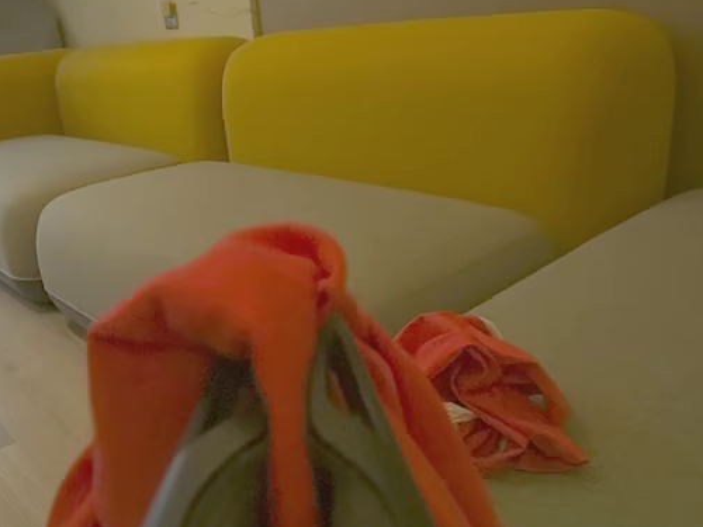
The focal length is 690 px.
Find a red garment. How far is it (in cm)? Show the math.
Pixel: (484, 373)
Endpoints: (444, 312), (546, 471)
Apparent size = √((546 - 444)² + (471 - 312)²) = 189 px
Physical size ≈ 14.6 cm
Depth = focal length × physical size / apparent size = 690 × 14.6 / 189 = 53.3 cm
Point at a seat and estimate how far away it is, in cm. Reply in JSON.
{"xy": [440, 249], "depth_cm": 106.5}
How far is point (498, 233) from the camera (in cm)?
114.0
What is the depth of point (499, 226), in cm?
115.8
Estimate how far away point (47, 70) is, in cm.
282.4
